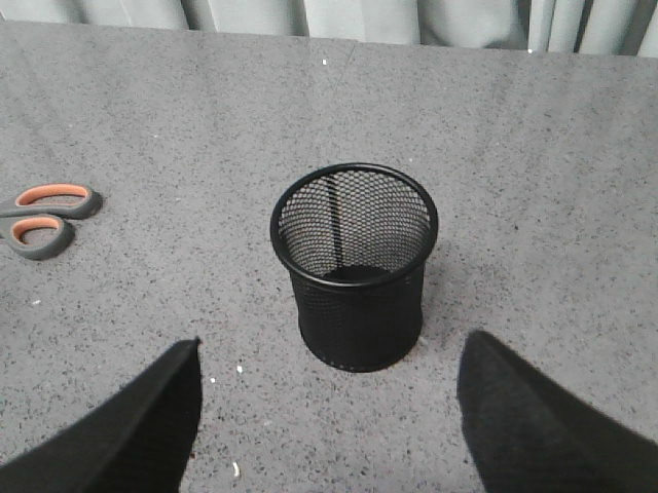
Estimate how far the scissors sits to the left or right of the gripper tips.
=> Something like 10.0 inches to the left.
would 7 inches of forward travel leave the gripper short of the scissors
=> Yes
